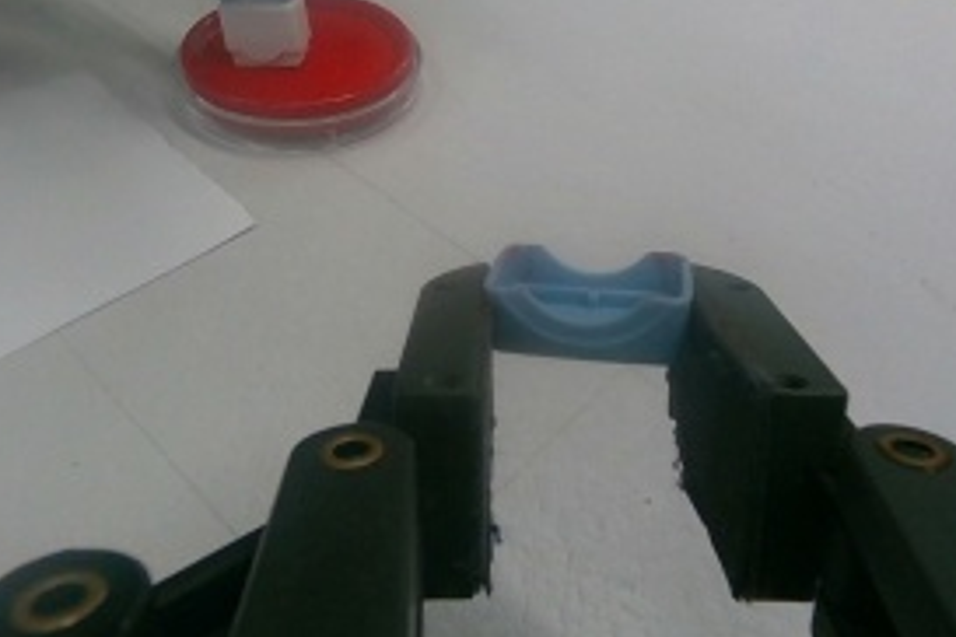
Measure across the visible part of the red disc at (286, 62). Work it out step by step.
Real span ≈ 7.3 cm
Edge pixels: (189, 84), (411, 35)
Span in the image = √((411 - 189)² + (84 - 35)²) = 227 px
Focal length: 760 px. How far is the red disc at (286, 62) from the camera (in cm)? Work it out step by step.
Distance from the camera = focal length × real span / span in the image = 760 × 7.3 / 227 = 24.4 cm
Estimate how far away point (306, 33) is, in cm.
24.5
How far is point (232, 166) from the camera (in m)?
0.229
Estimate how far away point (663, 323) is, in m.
0.094
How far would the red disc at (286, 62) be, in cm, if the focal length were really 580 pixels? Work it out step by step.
Distance from the camera = focal length × real span / span in the image = 580 × 7.3 / 227 = 18.7 cm
